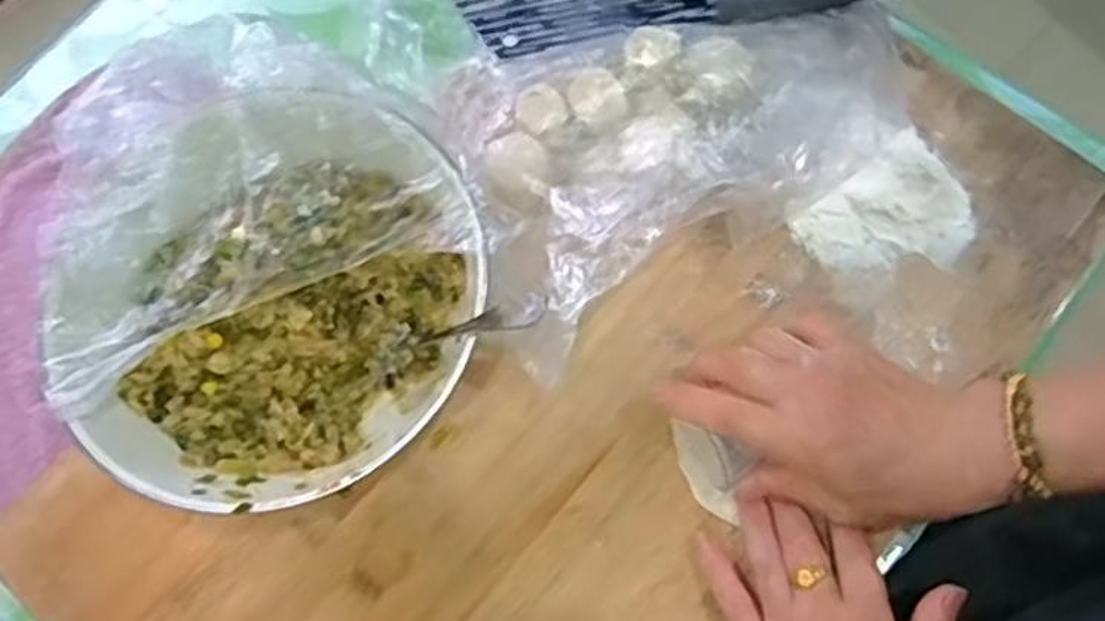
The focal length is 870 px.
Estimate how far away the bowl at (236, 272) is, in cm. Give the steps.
Edge pixels: (264, 33), (264, 511)
Real size ≈ 23.5 cm
Size in pixels = 511 − 33 = 478 px
Depth = focal length × real size ÷ size in pixels = 870 × 23.5 ÷ 478 = 42.8 cm
